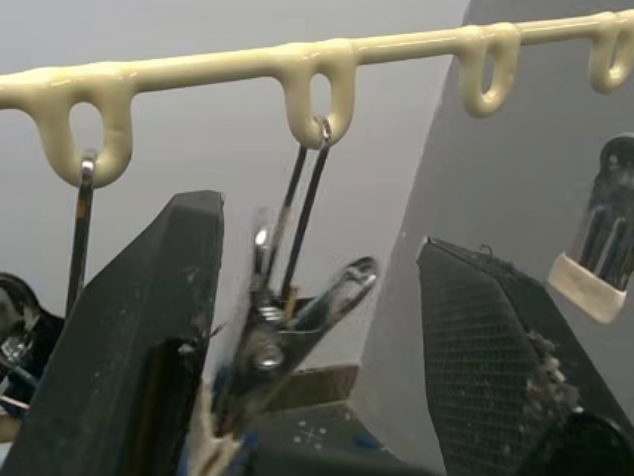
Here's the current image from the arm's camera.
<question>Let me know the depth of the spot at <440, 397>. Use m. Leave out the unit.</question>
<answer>0.09</answer>
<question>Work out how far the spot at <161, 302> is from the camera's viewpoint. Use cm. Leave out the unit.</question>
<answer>7</answer>
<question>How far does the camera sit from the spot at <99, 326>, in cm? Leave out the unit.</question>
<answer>7</answer>
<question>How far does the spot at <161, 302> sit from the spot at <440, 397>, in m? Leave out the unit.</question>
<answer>0.05</answer>
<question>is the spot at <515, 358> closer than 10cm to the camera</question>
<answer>yes</answer>
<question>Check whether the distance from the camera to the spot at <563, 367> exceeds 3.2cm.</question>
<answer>yes</answer>
